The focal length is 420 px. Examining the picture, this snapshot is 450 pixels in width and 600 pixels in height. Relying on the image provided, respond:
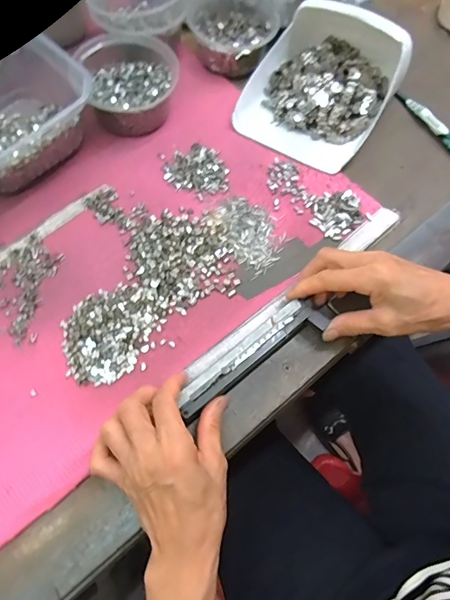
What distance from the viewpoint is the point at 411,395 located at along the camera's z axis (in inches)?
19.51

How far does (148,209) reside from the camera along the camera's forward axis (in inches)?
17.71

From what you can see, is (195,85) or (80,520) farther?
(195,85)

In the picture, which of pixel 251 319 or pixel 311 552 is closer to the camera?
pixel 251 319

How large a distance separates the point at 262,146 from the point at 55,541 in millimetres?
439

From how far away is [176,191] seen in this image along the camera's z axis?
1.514ft

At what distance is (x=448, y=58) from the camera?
569 mm

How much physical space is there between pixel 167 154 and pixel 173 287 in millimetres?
172

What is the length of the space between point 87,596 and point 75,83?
0.971 metres

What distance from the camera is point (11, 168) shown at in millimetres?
422

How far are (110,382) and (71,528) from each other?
117 millimetres

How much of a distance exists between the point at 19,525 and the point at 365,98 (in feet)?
1.823

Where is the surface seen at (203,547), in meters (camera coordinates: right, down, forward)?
(-0.015, 0.177, 0.303)

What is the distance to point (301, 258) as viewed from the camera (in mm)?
430

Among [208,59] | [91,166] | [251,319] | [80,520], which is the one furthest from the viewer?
[208,59]

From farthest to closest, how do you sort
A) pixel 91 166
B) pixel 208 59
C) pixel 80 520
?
1. pixel 208 59
2. pixel 91 166
3. pixel 80 520

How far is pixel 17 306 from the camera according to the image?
1.331 feet

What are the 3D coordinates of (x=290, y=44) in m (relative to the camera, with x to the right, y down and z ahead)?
(0.081, -0.317, 0.521)

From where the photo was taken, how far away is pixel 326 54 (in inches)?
20.12

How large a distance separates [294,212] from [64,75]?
0.286 meters

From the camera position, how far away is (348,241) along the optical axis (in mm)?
434

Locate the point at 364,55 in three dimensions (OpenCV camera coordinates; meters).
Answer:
(0.171, -0.299, 0.515)

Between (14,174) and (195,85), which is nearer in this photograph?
(14,174)
